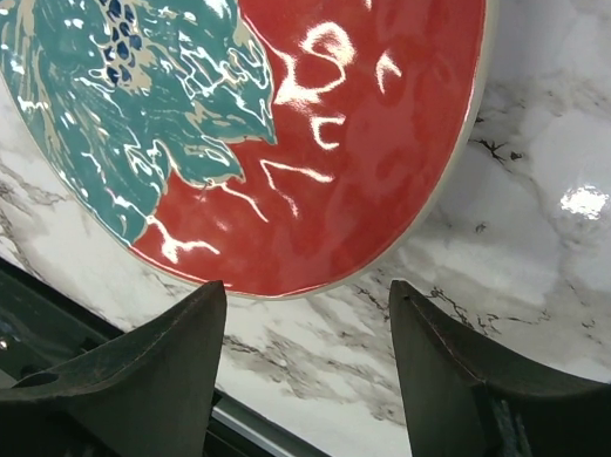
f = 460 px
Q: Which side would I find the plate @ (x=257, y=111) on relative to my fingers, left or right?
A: Left.
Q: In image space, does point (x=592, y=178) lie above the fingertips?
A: Yes.
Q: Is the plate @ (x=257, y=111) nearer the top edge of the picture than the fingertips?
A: Yes.
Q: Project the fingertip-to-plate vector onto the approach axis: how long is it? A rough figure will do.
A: About 72 mm.
